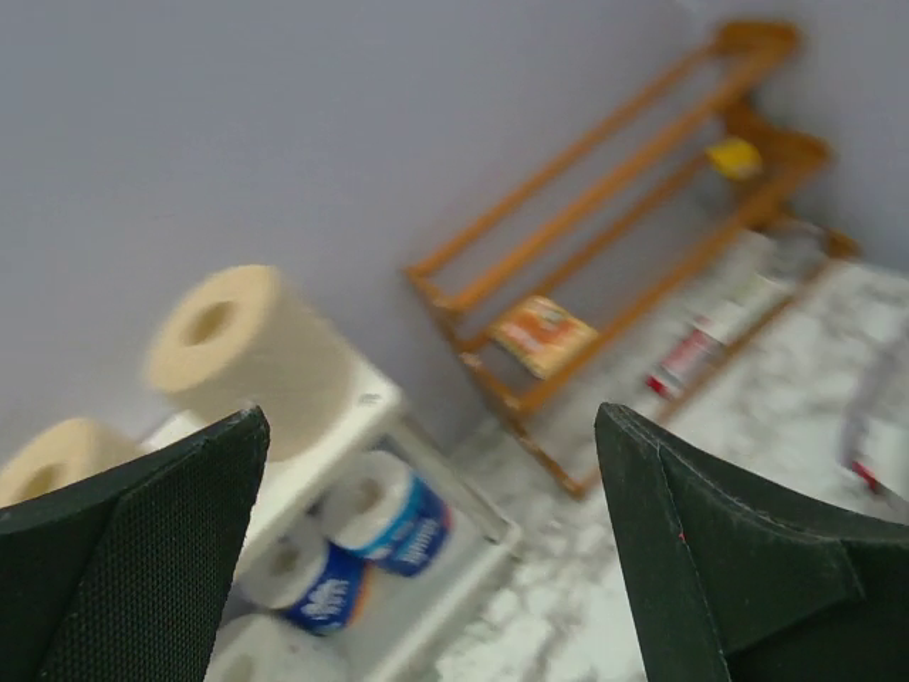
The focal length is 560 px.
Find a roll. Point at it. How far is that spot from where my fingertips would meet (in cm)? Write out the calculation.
Where the fingertips would meet: pixel (432, 417), depth ≈ 14.9 cm
Roll: pixel (242, 341), depth ≈ 36.2 cm
Forward = object depth - fingertip depth = 36.2 - 14.9 = 21.3 cm
Right of the fingertips ≈ -13.5 cm
Down from the fingertips ≈ -2.3 cm
Straight-line distance = √(forward² + right² + down²) = √(21.3² + (-13.5)² + (-2.3)²) = 25.3 cm
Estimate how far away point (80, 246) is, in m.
0.44
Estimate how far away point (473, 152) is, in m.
0.59
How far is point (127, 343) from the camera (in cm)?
48.8
